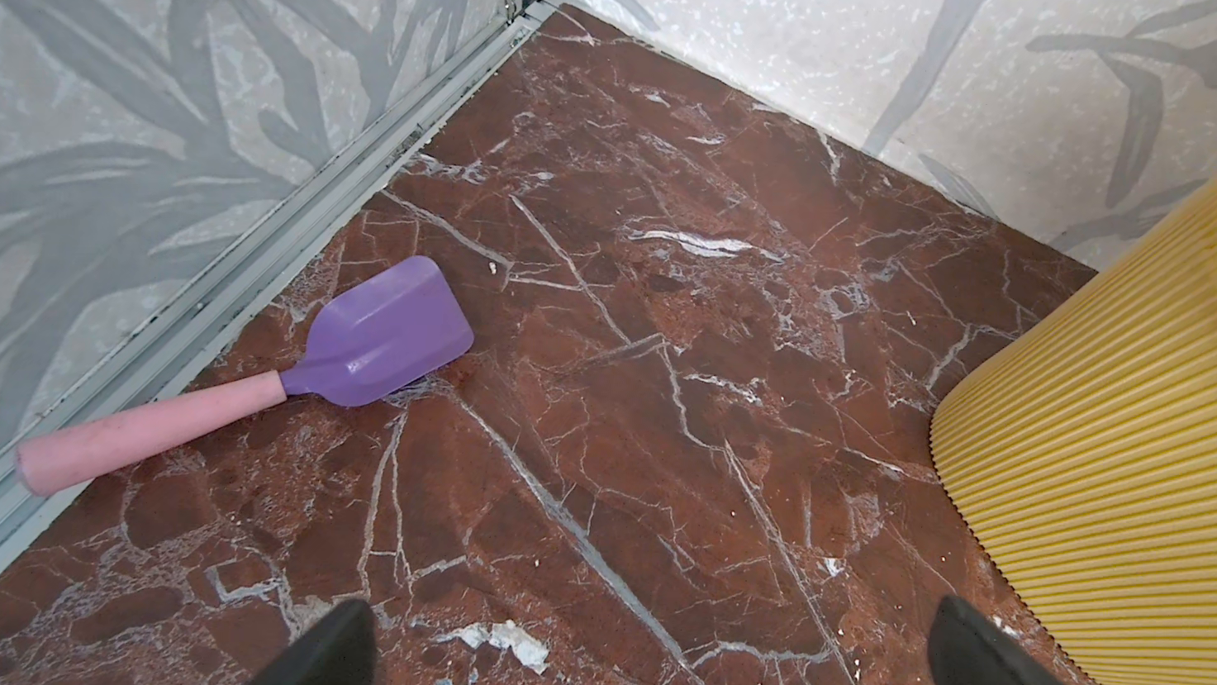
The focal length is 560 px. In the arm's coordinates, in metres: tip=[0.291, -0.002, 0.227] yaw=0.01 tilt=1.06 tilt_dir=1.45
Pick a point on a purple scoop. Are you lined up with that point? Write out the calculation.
Purple scoop: at (392, 330)
Going straight down, the gripper lands at: (540, 682)
Gap right in the picture ≈ -0.103 m
Gap up in the picture ≈ 0.163 m
Picture right, in the arm's axes = (cos(yaw), sin(yaw)) = (cos(0.01), sin(0.01)) = (1.000, 0.010)
Picture up, in the arm's axes = (-sin(yaw), cos(yaw)) = (-0.010, 1.000)
Move = gap right * picture right + gap up * picture up = -0.103 * (1.000, 0.010) + 0.163 * (-0.010, 1.000) = (-0.105, 0.162) m
Target = tip + move = (0.291, -0.002) + (-0.105, 0.162) = (0.186, 0.160) m
Length of the move = sqrt((-0.105)^2 + 0.162^2) = 0.193 m
Lined up (within 0.02 m)? 0.193 >= 0.02, so no
